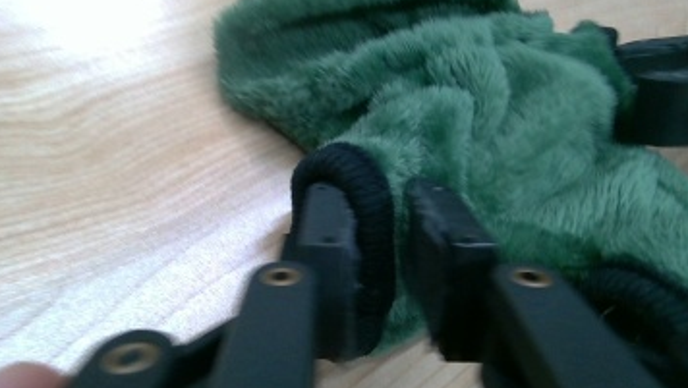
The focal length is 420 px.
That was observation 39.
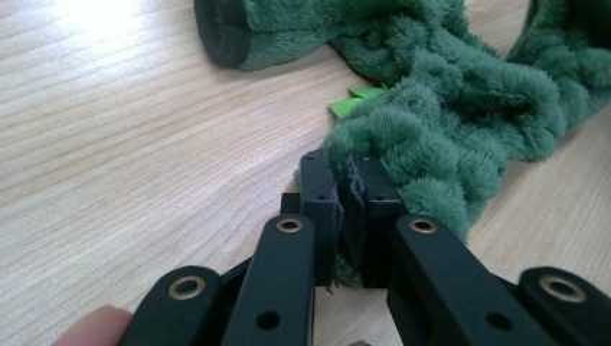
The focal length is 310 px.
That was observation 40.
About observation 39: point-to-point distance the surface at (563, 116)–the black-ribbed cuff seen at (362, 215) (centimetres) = 8.0
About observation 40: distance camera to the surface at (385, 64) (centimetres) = 15.6
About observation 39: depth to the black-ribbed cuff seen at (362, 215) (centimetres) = 9.2
